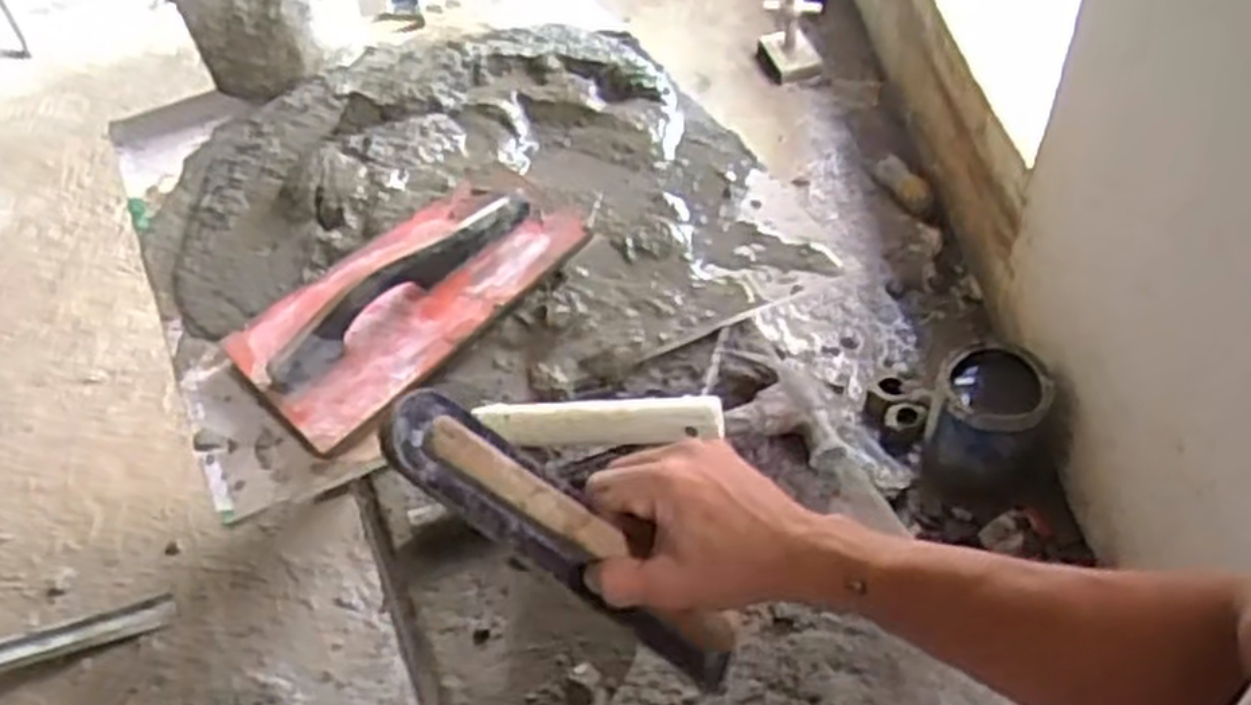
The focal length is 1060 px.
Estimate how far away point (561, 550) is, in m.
0.505
